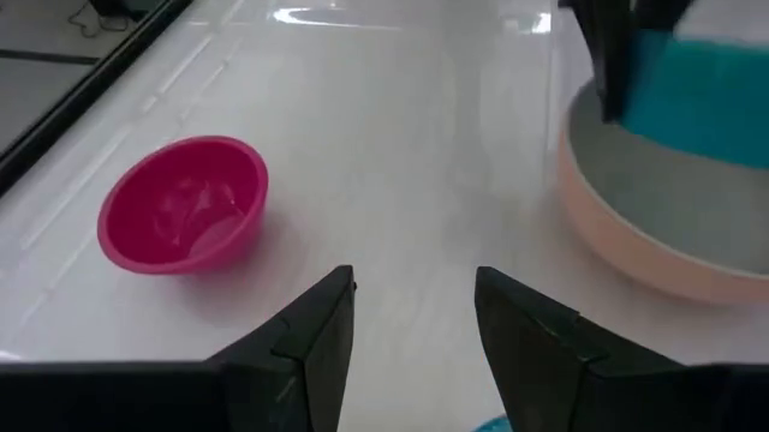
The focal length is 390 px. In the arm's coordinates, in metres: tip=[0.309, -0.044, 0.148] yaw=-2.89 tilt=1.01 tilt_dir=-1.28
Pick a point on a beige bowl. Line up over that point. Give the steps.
Beige bowl: pixel (650, 240)
Where the gripper would land: (421, 409)
Error right in the image ≈ 0.119 m
Error up in the image ≈ 0.059 m
Image right, in the arm's axes = (cos(yaw), sin(yaw)) = (cos(-2.89), sin(-2.89)) = (-0.969, -0.249)
Image up, in the arm's axes = (-sin(yaw), cos(yaw)) = (0.249, -0.969)
Move = error right × image right + error up × image up = 0.119 × (-0.969, -0.249) + 0.059 × (0.249, -0.969) = (-0.101, -0.087) m
Target = tip + move = (0.309, -0.044) + (-0.101, -0.087) = (0.208, -0.131) m
Distance to move = √((-0.101)² + (-0.087)²) = 0.133 m
Lined up before the move (within 0.02 m)? 0.133 ≥ 0.02, so no
